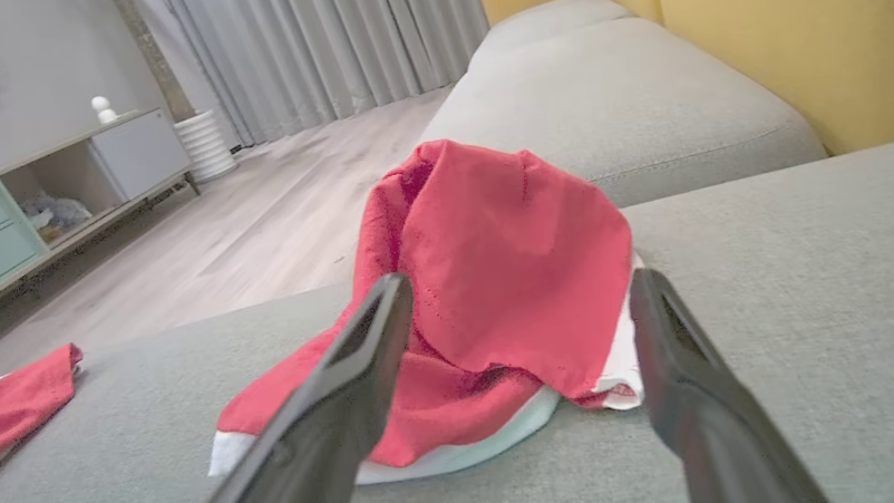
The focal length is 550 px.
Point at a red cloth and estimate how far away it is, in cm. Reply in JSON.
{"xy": [504, 235], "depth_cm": 26.9}
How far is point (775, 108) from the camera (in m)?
0.617
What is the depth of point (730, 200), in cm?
38.5
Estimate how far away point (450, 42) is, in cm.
359.0
